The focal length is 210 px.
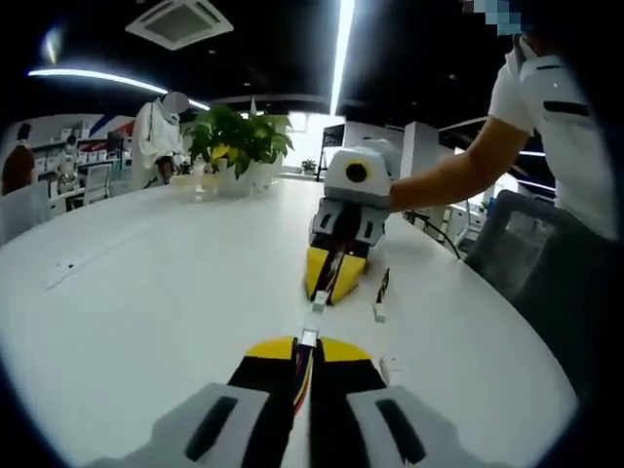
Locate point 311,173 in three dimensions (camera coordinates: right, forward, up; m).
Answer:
(0.052, 3.933, 1.385)

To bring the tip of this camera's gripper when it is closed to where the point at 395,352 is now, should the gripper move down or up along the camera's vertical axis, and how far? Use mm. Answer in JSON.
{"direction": "down", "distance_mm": 26}

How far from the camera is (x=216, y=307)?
0.146m

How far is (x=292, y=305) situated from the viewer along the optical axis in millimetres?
163

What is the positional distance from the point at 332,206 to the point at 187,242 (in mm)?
205

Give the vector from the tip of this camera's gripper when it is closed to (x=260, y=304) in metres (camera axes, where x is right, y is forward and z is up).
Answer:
(-0.036, 0.034, 0.000)

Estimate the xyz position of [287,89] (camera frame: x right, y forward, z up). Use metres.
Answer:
(-0.491, 3.687, 3.471)

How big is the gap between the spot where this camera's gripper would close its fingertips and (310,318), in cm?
2.7

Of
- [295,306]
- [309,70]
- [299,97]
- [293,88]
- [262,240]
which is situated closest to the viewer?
[295,306]

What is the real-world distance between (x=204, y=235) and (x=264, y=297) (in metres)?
0.182

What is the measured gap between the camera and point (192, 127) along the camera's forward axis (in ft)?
1.739

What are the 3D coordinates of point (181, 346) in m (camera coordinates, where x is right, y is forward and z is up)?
(-0.082, 0.101, -0.067)

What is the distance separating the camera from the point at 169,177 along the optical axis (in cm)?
103.5

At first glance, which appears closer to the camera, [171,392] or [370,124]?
[171,392]

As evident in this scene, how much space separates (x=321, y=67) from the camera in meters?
2.638

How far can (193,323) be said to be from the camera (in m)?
0.124

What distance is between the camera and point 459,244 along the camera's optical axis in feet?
4.696

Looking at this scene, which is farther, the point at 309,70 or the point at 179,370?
the point at 309,70

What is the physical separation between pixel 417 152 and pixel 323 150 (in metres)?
2.963

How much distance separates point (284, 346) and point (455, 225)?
3.299 m

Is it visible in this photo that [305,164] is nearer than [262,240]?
No

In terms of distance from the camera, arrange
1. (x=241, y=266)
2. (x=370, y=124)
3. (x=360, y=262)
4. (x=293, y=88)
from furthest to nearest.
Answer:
(x=370, y=124), (x=293, y=88), (x=241, y=266), (x=360, y=262)

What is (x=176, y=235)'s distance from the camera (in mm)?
274

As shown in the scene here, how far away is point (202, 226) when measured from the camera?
1.070 ft

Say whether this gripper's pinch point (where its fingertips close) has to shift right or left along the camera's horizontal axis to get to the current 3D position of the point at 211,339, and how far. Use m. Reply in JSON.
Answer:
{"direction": "left", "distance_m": 0.062}

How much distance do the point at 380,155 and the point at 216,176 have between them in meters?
0.541

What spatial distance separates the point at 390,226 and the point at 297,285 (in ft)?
1.189
